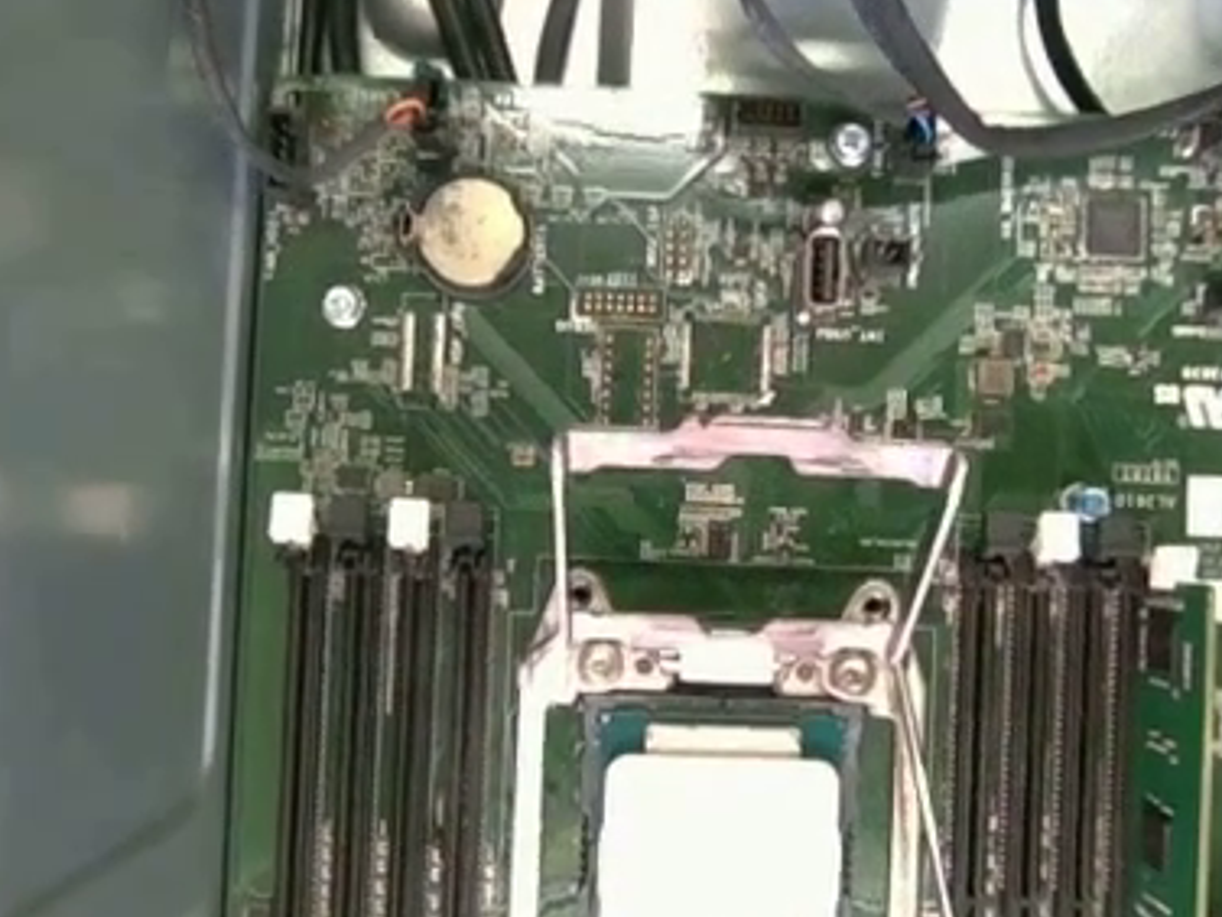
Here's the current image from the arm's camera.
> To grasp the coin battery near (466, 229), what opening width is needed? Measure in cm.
2
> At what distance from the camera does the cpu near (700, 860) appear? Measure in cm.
23
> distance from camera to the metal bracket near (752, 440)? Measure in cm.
24
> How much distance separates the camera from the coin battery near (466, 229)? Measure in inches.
9
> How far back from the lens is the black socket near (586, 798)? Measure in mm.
236
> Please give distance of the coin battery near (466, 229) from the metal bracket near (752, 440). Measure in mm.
66
